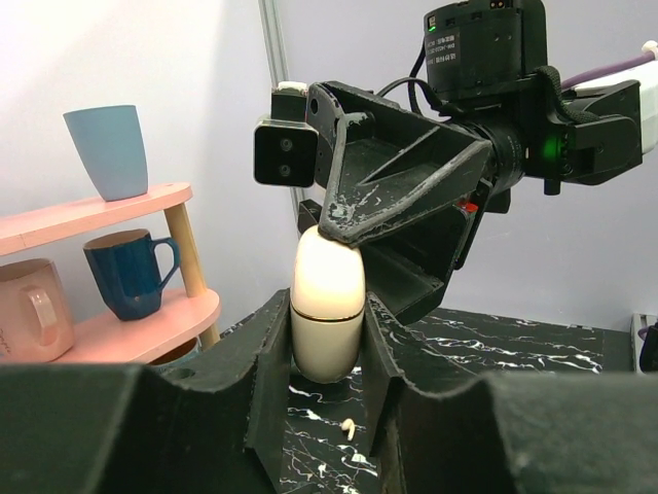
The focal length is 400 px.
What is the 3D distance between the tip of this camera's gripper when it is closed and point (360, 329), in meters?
0.026

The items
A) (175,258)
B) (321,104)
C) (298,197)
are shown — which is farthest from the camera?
(298,197)

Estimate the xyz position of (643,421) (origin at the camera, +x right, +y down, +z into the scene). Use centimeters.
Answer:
(2.5, 1.4, 3.2)

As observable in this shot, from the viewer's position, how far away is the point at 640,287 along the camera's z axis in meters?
0.712

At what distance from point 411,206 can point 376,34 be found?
2.639 feet

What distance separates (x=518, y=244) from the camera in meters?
0.796

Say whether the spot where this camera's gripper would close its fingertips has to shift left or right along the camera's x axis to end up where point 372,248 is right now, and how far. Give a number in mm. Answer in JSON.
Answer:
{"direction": "right", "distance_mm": 23}

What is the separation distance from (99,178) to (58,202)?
7.52 inches

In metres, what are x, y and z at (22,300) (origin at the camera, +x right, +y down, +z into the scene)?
(-0.325, 0.052, 0.417)

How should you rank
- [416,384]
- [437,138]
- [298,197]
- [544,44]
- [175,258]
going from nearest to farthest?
[416,384], [437,138], [544,44], [175,258], [298,197]

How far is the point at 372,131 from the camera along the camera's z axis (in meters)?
0.189

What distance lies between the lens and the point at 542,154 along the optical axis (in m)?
0.254

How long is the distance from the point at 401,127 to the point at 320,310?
0.102 m

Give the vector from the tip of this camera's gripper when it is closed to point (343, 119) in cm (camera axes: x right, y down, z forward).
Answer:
(0.8, -7.7, 2.7)

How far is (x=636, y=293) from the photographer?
717mm

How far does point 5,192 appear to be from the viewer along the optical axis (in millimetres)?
549

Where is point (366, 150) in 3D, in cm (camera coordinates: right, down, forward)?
(1.6, -4.4, 17.5)

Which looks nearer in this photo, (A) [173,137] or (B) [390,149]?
(B) [390,149]

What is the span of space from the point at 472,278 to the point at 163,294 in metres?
0.619

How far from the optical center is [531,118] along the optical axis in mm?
251

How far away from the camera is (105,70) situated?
0.640 m

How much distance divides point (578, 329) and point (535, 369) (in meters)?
0.158

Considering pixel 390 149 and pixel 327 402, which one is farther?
pixel 327 402

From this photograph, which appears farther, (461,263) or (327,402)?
(327,402)

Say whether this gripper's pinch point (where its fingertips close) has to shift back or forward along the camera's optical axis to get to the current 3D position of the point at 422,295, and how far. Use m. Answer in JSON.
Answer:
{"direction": "forward", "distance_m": 0.035}

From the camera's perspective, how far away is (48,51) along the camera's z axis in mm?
575

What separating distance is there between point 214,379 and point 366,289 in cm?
11.7
